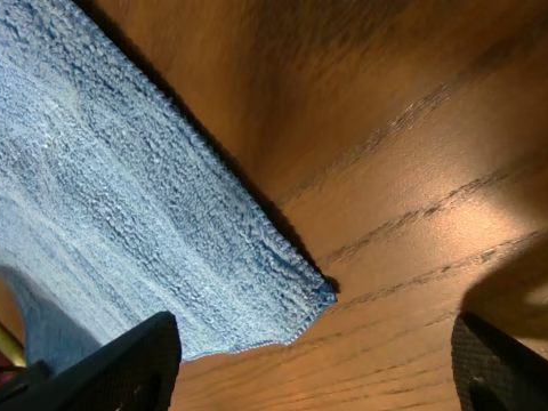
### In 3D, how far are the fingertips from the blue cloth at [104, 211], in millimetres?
111

